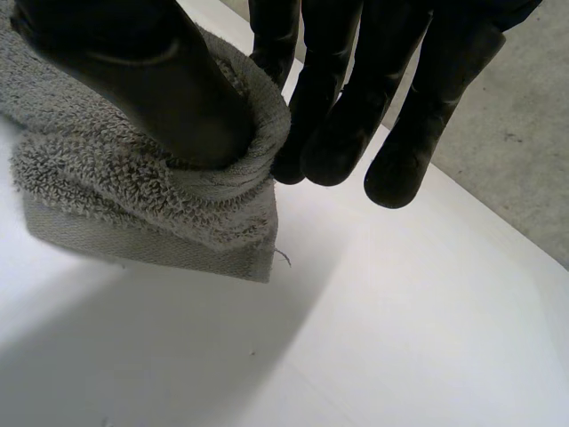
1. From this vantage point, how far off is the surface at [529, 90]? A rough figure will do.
Approx. 0.52 metres.
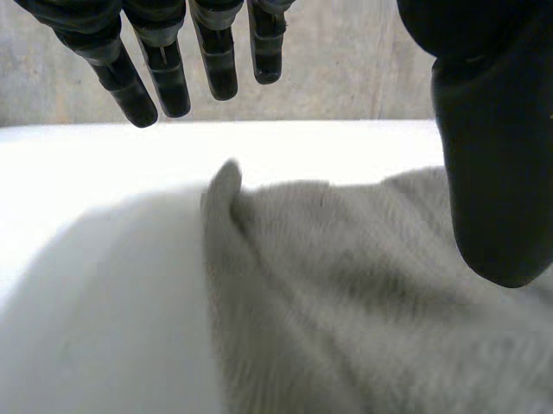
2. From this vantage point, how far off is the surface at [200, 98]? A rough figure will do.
Approx. 0.50 metres.
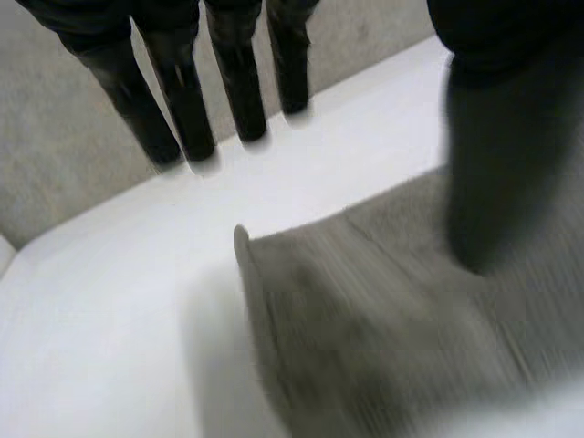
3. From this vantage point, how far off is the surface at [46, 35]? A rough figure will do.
Approx. 0.54 metres.
